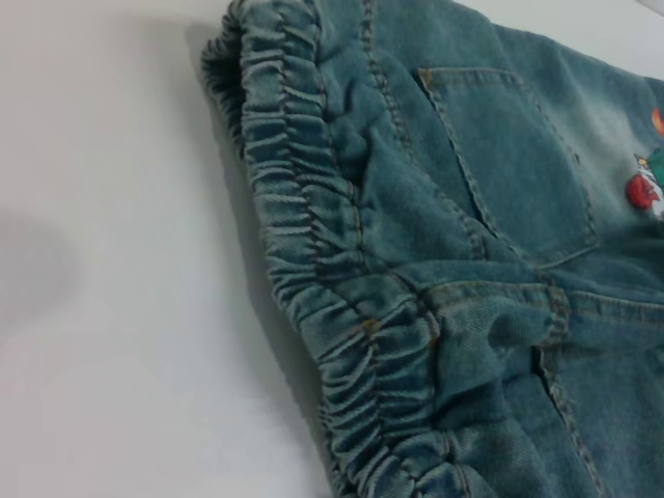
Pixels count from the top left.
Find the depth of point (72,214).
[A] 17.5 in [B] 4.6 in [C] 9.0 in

[C]

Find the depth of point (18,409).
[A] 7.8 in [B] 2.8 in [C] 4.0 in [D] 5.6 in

[A]

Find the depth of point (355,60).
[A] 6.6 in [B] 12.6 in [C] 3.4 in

[B]

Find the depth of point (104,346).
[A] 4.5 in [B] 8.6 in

[B]

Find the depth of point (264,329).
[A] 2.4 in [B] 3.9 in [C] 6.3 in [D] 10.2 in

[D]

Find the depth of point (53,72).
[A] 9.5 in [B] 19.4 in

[A]

